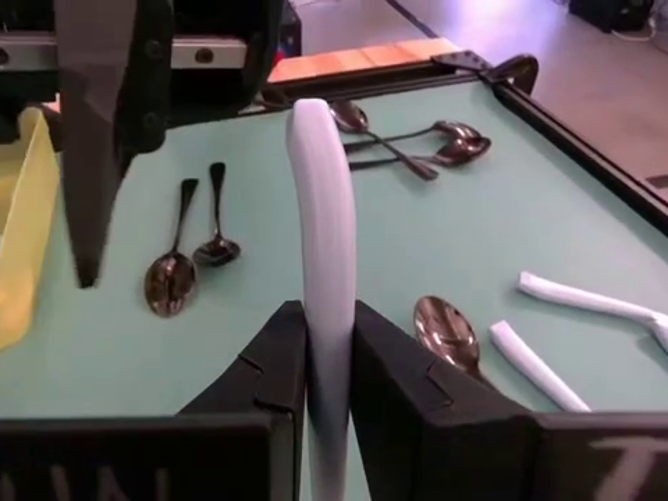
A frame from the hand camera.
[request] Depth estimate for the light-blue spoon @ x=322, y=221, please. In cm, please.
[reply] Looks like 8.5 cm.
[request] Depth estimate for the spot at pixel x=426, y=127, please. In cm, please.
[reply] Looks like 52.0 cm.
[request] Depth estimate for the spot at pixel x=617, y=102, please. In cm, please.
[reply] Looks like 240.3 cm.
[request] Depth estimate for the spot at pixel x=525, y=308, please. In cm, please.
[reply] Looks like 34.1 cm.
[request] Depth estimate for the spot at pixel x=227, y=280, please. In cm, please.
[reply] Looks like 35.5 cm.
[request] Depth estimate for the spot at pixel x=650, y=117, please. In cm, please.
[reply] Looks like 228.9 cm.
